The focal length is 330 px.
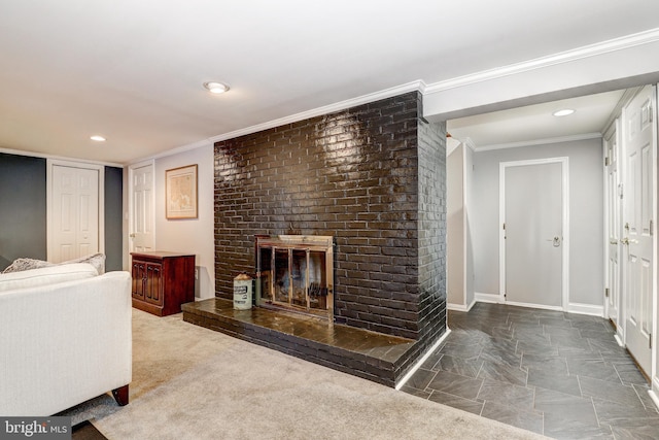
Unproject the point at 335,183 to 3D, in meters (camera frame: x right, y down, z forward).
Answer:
(0.05, -0.33, 3.03)

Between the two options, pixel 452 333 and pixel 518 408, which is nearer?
pixel 518 408

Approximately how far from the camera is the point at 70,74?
238 cm

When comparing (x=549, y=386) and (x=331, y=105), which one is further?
(x=331, y=105)

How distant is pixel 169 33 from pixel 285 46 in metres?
0.66

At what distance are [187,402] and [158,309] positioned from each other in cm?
226

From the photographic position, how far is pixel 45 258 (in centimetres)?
502

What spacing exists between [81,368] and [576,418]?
278 centimetres

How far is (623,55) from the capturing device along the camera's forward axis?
6.44 ft

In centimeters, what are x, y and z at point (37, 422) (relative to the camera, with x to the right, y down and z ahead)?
(-144, 100, 164)

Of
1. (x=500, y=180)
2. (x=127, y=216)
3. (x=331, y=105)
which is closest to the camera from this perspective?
(x=331, y=105)

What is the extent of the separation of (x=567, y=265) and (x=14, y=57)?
18.4 ft

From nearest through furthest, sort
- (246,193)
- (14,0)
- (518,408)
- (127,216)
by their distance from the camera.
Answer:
(14,0), (518,408), (246,193), (127,216)

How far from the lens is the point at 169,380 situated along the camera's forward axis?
235 cm

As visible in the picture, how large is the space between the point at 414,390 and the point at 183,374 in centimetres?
166

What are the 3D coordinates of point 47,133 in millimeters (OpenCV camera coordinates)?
(-3298, -1013, 3885)

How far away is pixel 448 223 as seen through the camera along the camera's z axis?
14.0 feet

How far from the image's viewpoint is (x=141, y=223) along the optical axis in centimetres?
540

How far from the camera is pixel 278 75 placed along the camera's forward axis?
8.03 feet

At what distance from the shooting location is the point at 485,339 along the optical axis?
3.14 metres

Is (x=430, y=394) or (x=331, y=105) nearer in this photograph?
(x=430, y=394)

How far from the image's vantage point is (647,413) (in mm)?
1944

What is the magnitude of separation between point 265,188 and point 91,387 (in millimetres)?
2258
